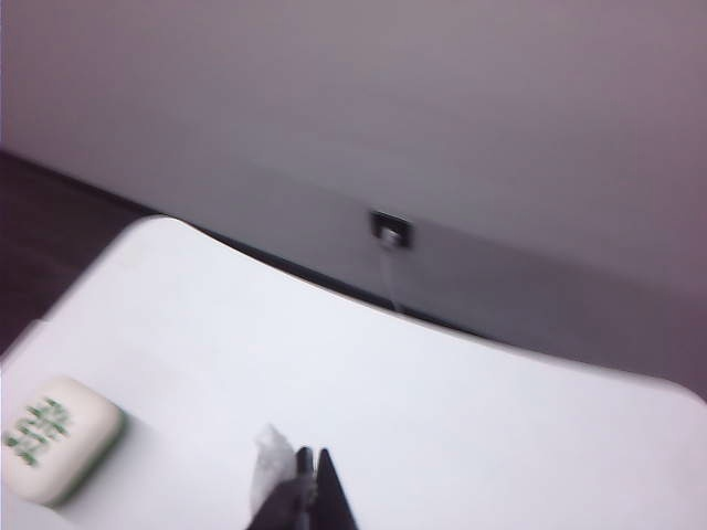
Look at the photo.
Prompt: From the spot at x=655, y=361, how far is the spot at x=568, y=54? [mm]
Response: I'd say 670 mm.

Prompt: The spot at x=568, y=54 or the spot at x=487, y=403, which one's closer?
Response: The spot at x=487, y=403, it seems.

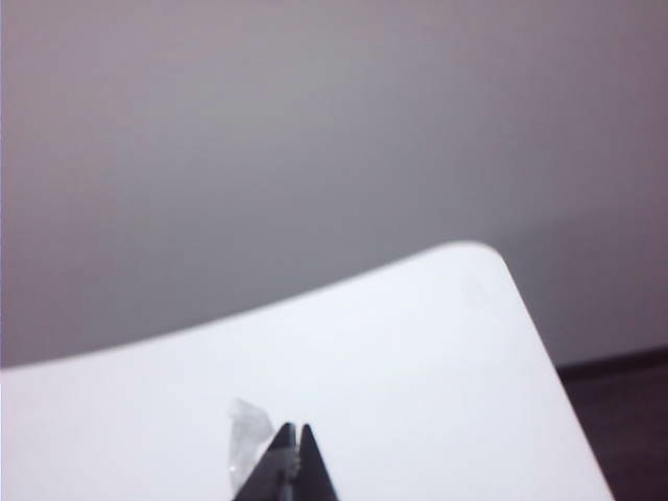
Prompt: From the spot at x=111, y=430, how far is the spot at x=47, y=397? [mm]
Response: I'd say 132 mm.

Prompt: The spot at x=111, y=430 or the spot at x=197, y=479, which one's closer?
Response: The spot at x=197, y=479, it seems.

